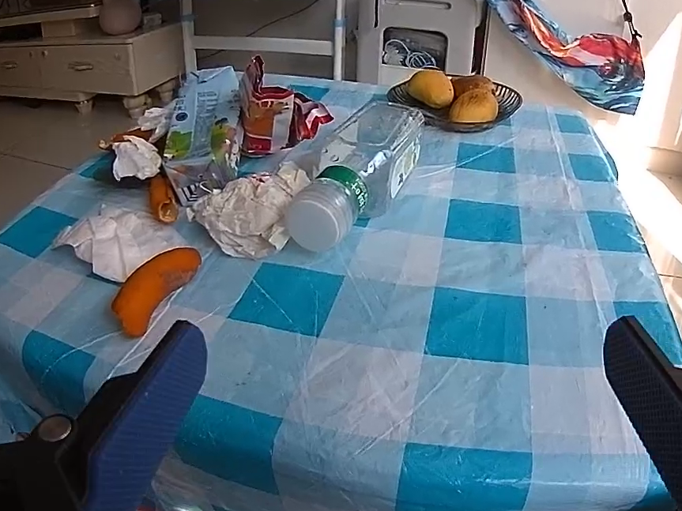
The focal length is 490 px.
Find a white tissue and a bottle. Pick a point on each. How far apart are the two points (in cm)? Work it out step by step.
White tissue: at (243, 217), depth ≈ 31.0 cm
Bottle: at (366, 160), depth ≈ 34.2 cm
Offset across the image ≈ 8.8 cm
Depth offset = 34.2 - 31.0 = 3.2 cm
Straight-line distance = √(offset across the image² + depth offset²) = √(8.8² + 3.2²) = 9.4 cm
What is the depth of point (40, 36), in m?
1.610
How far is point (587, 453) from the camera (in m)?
0.185
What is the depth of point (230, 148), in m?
0.358
